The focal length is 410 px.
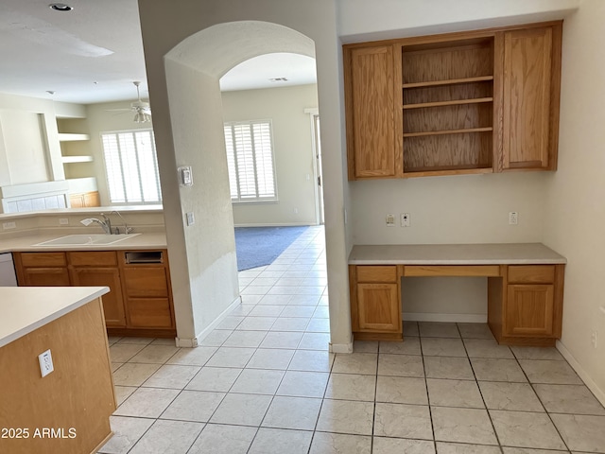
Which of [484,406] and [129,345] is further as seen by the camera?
[129,345]

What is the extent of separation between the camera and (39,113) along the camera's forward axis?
8227 mm

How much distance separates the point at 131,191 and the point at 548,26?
8947mm

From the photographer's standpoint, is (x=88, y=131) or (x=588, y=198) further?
(x=88, y=131)

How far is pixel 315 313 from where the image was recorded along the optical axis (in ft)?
13.4

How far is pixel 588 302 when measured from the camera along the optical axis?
103 inches

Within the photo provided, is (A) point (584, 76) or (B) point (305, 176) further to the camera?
(B) point (305, 176)

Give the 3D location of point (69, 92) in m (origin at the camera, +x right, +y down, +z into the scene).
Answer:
(-4.37, -2.52, 7.77)

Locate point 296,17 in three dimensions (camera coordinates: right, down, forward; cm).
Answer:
(-4, -146, 288)

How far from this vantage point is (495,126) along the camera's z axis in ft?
9.95

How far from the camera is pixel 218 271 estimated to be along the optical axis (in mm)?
4016

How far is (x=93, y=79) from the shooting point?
6750 mm

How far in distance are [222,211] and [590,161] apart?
3.05 meters

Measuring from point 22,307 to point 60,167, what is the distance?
25.2ft

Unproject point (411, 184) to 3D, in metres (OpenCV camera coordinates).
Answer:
(0.92, -0.36, 3.50)

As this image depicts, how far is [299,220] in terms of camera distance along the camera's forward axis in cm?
891

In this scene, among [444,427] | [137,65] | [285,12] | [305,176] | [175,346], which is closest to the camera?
[444,427]

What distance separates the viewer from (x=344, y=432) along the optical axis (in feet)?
7.58

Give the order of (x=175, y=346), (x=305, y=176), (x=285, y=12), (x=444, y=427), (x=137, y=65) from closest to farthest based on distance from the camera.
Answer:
(x=444, y=427)
(x=285, y=12)
(x=175, y=346)
(x=137, y=65)
(x=305, y=176)

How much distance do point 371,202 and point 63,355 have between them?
8.17ft

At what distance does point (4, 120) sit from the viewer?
24.4 feet

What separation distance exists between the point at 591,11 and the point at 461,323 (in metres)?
2.45

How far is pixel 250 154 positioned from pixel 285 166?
842 mm
